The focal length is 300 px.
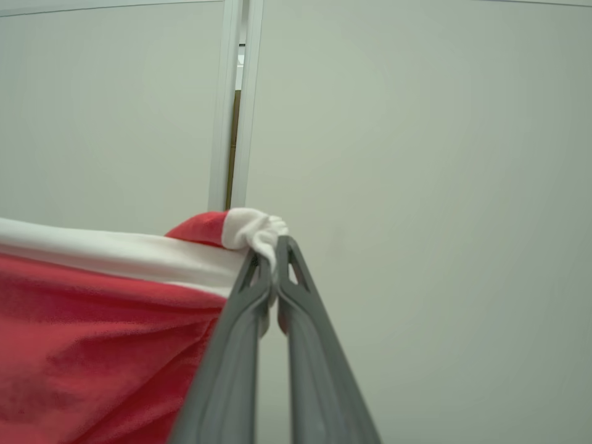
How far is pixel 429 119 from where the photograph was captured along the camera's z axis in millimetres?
632

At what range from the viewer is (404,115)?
63.3cm

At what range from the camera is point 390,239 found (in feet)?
2.04

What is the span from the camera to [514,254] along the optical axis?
615 millimetres

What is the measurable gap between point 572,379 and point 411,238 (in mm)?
389

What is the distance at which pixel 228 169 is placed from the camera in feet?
2.11

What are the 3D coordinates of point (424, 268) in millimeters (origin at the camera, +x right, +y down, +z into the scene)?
(247, 90, 618)

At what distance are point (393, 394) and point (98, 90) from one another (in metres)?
0.89

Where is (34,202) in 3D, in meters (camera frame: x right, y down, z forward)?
(-0.620, -0.046, 0.656)

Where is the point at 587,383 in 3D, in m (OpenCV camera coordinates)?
(0.540, 0.300, 0.597)

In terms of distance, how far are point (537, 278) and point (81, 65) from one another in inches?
40.81

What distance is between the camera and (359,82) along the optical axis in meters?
0.64

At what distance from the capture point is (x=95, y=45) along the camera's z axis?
0.62 metres

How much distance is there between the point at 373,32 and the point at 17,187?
880mm

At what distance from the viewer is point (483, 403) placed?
606 millimetres

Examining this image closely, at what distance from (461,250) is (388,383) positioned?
0.963ft

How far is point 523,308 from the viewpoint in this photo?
0.61m

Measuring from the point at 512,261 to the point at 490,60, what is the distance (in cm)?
39.6
